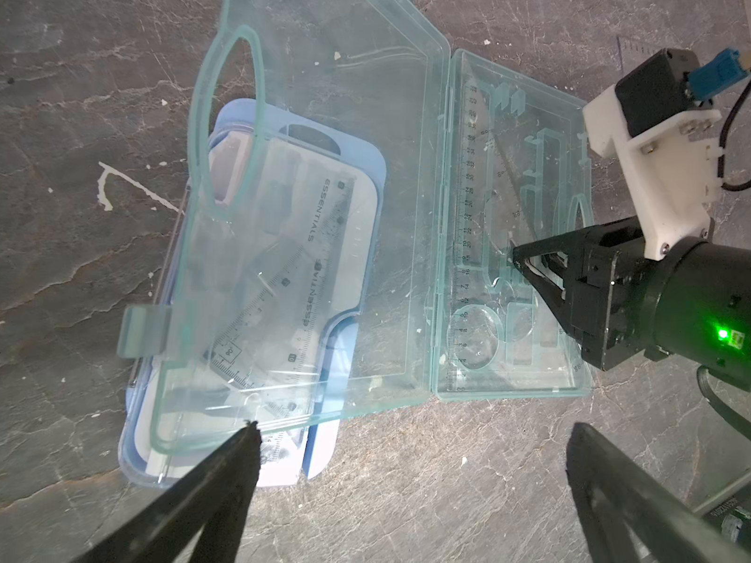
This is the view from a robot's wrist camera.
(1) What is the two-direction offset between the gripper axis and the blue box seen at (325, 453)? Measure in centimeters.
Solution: left: 5.3 cm and down: 8.8 cm
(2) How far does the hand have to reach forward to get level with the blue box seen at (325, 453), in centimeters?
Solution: around 5.9 cm
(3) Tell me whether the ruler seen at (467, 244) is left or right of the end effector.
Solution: right
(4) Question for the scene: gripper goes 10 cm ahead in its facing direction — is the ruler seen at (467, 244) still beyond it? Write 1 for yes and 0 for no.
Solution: 1
